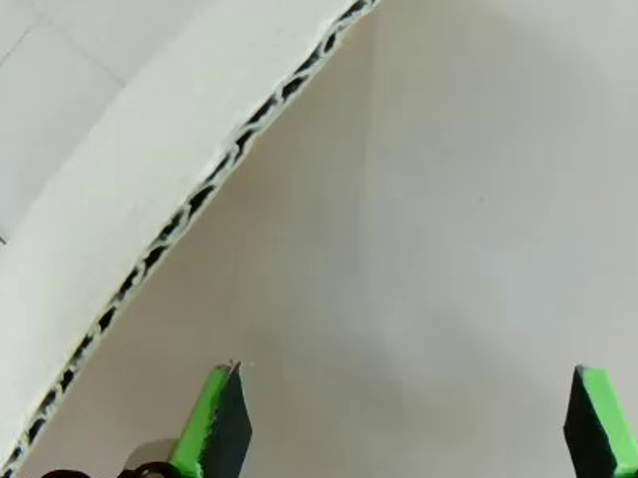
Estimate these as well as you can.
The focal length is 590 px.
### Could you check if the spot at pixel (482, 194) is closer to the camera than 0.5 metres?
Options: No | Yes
Yes

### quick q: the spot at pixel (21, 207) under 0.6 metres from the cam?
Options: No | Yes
Yes

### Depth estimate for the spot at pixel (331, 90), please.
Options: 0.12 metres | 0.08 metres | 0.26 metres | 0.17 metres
0.26 metres

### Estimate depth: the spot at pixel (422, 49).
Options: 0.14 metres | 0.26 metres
0.26 metres

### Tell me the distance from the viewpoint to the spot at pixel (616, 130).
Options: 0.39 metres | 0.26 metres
0.26 metres

